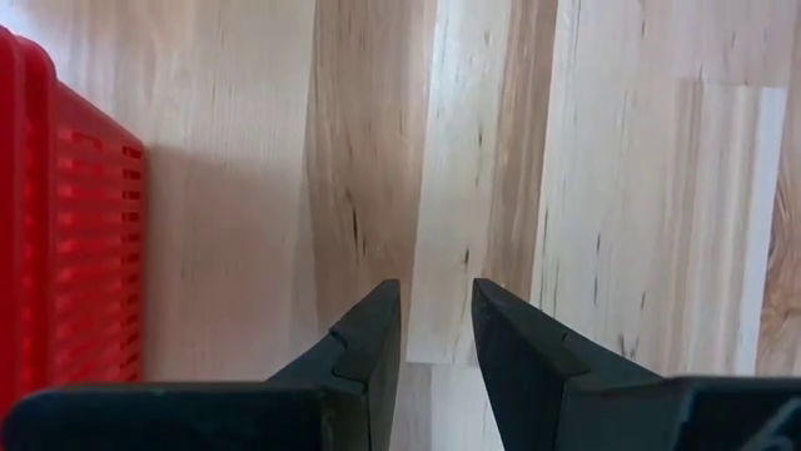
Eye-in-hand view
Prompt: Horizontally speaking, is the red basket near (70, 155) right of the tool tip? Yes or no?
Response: No.

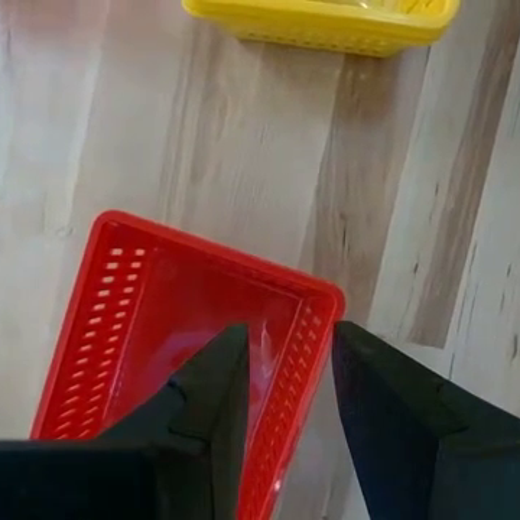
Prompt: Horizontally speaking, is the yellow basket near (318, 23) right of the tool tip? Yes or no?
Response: Yes.

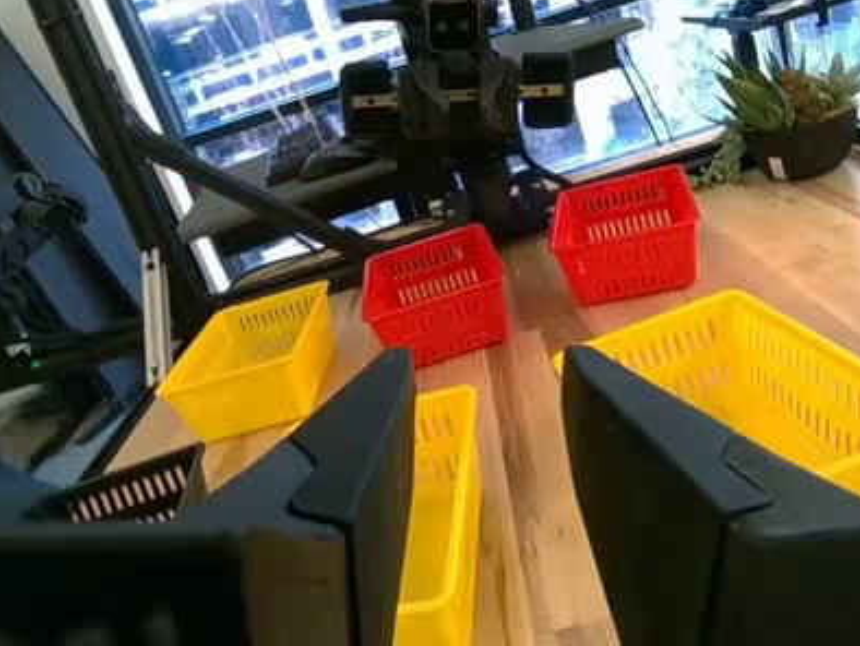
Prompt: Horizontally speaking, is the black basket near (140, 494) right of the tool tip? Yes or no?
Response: No.

